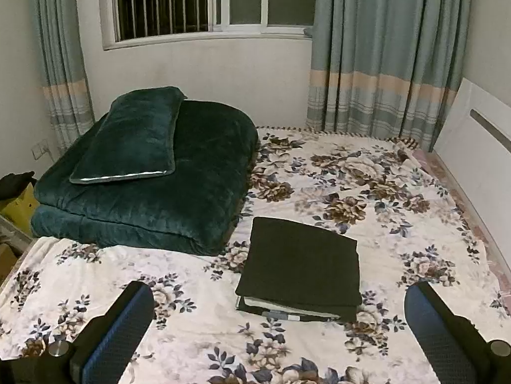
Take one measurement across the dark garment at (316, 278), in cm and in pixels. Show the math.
Physical size ~ 24.2 cm
Opposite edges: (244, 261), (359, 288)
Size in the image = sqrt((359 - 244)**2 + (288 - 261)**2) = 118 px
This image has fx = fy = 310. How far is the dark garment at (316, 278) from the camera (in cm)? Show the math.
Depth = focal length * physical size / size in the image = 310 * 24.2 / 118 = 63.6 cm
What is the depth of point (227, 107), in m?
1.120
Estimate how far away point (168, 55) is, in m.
1.282
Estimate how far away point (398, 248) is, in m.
0.748
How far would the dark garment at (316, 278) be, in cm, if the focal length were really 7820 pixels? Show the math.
Depth = focal length * physical size / size in the image = 7820 * 24.2 / 118 = 1603.8 cm
